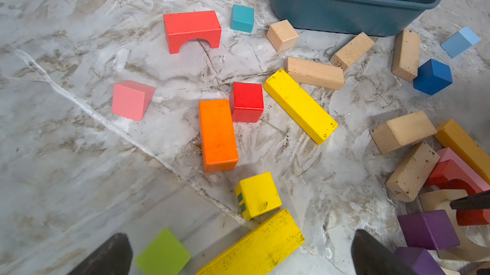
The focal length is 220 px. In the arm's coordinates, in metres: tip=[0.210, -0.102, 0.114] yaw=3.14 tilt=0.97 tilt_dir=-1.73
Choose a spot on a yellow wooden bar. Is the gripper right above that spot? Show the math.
Yellow wooden bar: pixel (251, 257)
Going straight down, the gripper lands at: (215, 240)
Offset right in the picture ≈ 0.027 m
Offset up in the picture ≈ -0.011 m
Picture right, in the arm's axes = (cos(yaw), sin(yaw)) = (cos(3.14), sin(3.14)) = (-1.000, 0.002)
Picture up, in the arm's axes = (-sin(yaw), cos(yaw)) = (-0.002, -1.000)
Move = offset right × picture right + offset up × picture up = 0.027 × (-1.000, 0.002) + (-0.011) × (-0.002, -1.000) = (-0.027, 0.011) m
Goal = tip + move = (0.210, -0.102) + (-0.027, 0.011) = (0.183, -0.091) m
Distance to move = √((-0.027)² + 0.011²) = 0.029 m
Lined up (within 0.02 m)? 0.029 ≥ 0.02, so no
